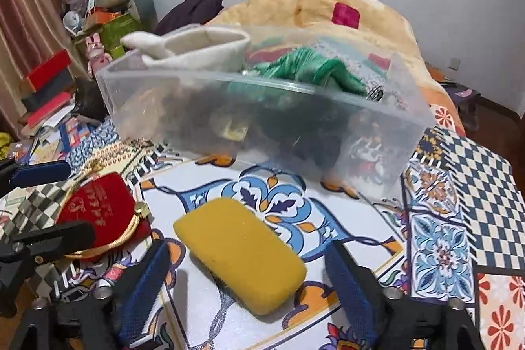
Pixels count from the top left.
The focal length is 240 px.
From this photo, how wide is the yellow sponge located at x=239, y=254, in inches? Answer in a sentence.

In reality, the yellow sponge located at x=239, y=254 is 1.4 in wide.

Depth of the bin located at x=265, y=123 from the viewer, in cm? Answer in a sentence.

The distance between the lens and the bin located at x=265, y=123 is 15.4 cm.

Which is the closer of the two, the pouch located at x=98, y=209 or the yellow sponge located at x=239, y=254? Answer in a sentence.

Comparing the pouch located at x=98, y=209 with the yellow sponge located at x=239, y=254, the nearer to the camera is the yellow sponge.

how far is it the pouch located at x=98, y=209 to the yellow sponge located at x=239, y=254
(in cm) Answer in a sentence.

The estimated distance from the yellow sponge located at x=239, y=254 to the pouch located at x=98, y=209 is 10.5 cm.

